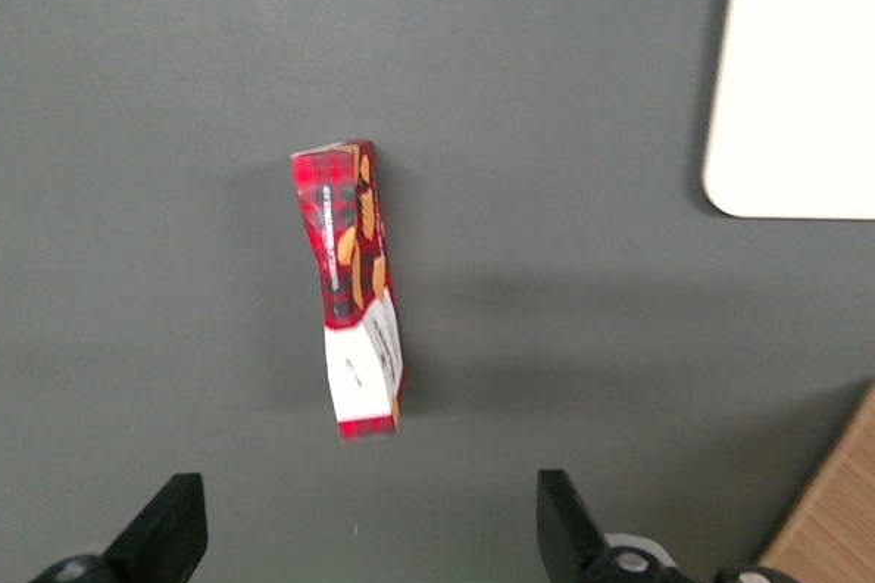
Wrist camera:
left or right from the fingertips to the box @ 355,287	left
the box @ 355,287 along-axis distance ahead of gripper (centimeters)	26.1
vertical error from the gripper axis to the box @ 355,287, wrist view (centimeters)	1.2 up
